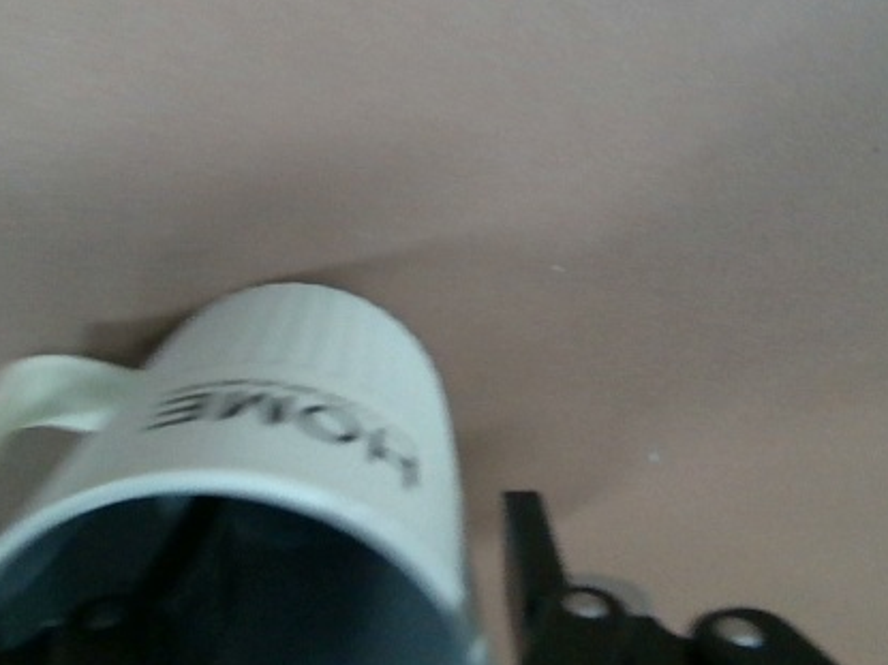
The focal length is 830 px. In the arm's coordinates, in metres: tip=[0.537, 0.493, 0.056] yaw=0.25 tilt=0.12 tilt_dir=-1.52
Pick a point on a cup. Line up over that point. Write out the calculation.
Cup: pixel (294, 409)
Where the gripper would land: (387, 401)
Gap right in the picture ≈ -0.011 m
Gap up in the picture ≈ 0.033 m
Picture right, in the arm's axes = (cos(yaw), sin(yaw)) = (cos(0.25), sin(0.25)) = (0.969, 0.247)
Picture up, in the arm's axes = (-sin(yaw), cos(yaw)) = (-0.247, 0.969)
Move = gap right × picture right + gap up × picture up = -0.011 × (0.969, 0.247) + 0.033 × (-0.247, 0.969) = (-0.019, 0.029) m
Target = tip + move = (0.537, 0.493) + (-0.019, 0.029) = (0.518, 0.522) m
Distance to move = √((-0.019)² + 0.029²) = 0.035 m
Lined up before the move (within 0.02 m)? 0.035 ≥ 0.02, so no
